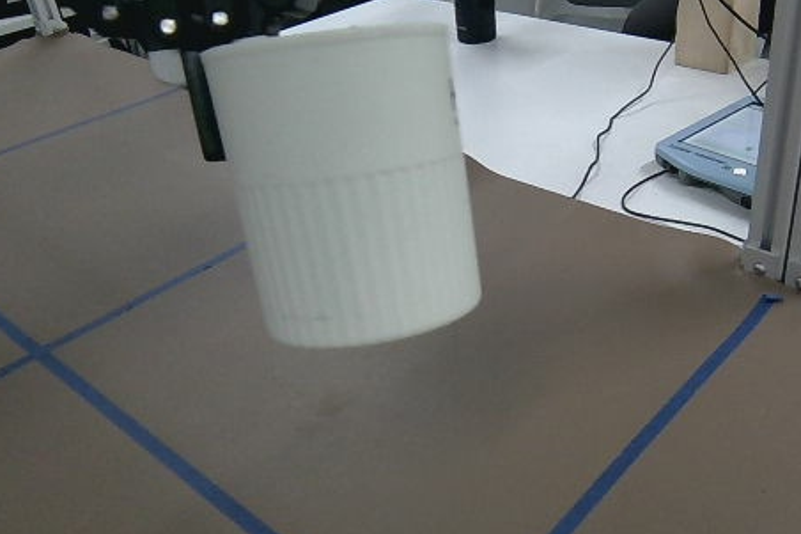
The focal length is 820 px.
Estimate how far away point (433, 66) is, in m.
0.294
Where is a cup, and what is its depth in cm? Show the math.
Pixel: (337, 125)
Endpoints: (323, 32), (364, 343)
Apparent span = sqrt((364 - 323)^2 + (343 - 32)^2) = 314 px
Physical span ≈ 10.9 cm
Depth = focal length * physical span / apparent span = 820 * 10.9 / 314 = 28.5 cm
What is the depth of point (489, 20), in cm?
142.6
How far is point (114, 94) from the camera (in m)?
1.035
